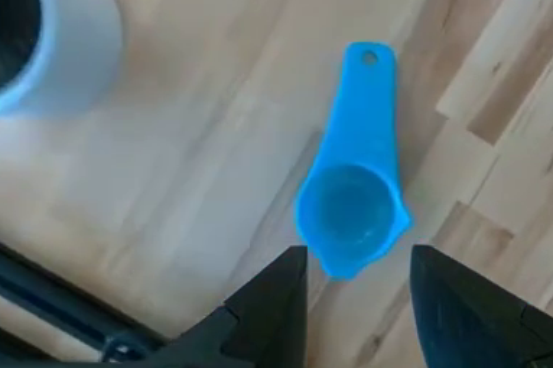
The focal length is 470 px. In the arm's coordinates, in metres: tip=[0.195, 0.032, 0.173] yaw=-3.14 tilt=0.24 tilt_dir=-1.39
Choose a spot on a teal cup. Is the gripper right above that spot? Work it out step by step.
Teal cup: at (350, 205)
Spot straight below the gripper: (353, 188)
Error right in the image ≈ -0.002 m
Error up in the image ≈ -0.010 m
Image right, in the arm's axes = (cos(yaw), sin(yaw)) = (cos(-3.14), sin(-3.14)) = (-1.000, -0.002)
Image up, in the arm's axes = (-sin(yaw), cos(yaw)) = (0.002, -1.000)
Move = error right · image right + error up · image up = -0.002 · (-1.000, -0.002) + (-0.010) · (0.002, -1.000) = (0.002, 0.010) m
Goal = tip + move = (0.195, 0.032) + (0.002, 0.010) = (0.197, 0.042) m
Length of the move = √(0.002² + 0.010²) = 0.010 m
Lined up (within 0.02 m)? 0.010 < 0.02, so yes
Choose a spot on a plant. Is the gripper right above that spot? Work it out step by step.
Plant: at (2, 10)
Spot straight below the gripper: (353, 188)
Error right in the image ≈ -0.168 m
Error up in the image ≈ 0.089 m
Image right, in the arm's axes = (cos(yaw), sin(yaw)) = (cos(-3.14), sin(-3.14)) = (-1.000, -0.002)
Image up, in the arm's axes = (-sin(yaw), cos(yaw)) = (0.002, -1.000)
Move = error right · image right + error up · image up = -0.168 · (-1.000, -0.002) + 0.089 · (0.002, -1.000) = (0.168, -0.089) m
Goal = tip + move = (0.195, 0.032) + (0.168, -0.089) = (0.363, -0.057) m
Length of the move = √(0.168² + (-0.089)²) = 0.190 m
Lined up (within 0.02 m)? 0.190 ≥ 0.02, so no
